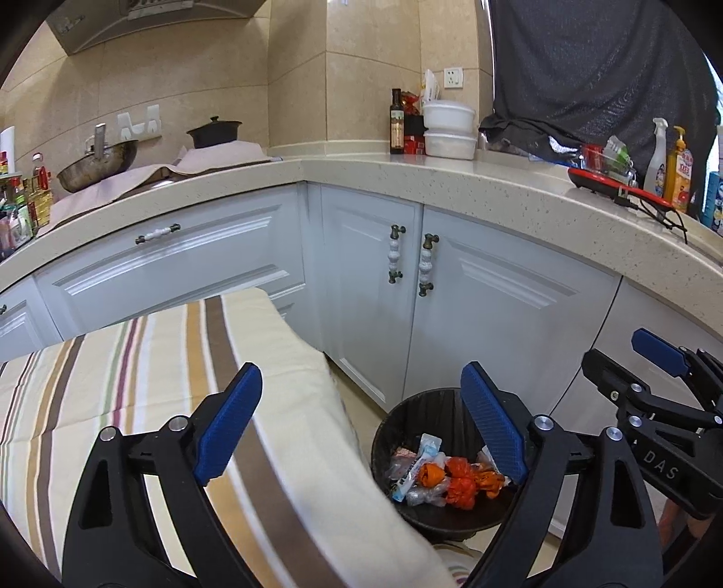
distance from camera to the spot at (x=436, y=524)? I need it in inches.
12.0 in
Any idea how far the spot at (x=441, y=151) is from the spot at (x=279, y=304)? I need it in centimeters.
70.1 cm
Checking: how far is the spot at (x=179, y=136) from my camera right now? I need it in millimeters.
818 mm
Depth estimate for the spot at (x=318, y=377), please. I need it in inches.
10.9 in
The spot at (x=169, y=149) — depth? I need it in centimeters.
81.3 cm
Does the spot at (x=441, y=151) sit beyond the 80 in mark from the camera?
no
